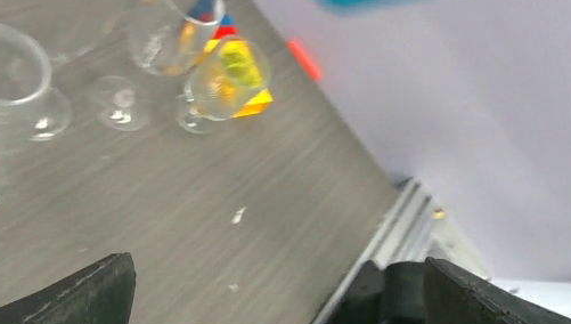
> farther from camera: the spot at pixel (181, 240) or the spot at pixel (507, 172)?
The spot at pixel (507, 172).
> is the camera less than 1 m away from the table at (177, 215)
Yes.
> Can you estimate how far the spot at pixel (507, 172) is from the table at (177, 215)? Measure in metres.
Approx. 0.493 m.
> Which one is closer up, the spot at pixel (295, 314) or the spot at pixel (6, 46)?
The spot at pixel (6, 46).
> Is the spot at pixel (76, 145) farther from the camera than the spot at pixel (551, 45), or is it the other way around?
The spot at pixel (551, 45).
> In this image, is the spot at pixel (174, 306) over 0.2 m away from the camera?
Yes.
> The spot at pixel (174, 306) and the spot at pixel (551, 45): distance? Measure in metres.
Approx. 0.549 m.
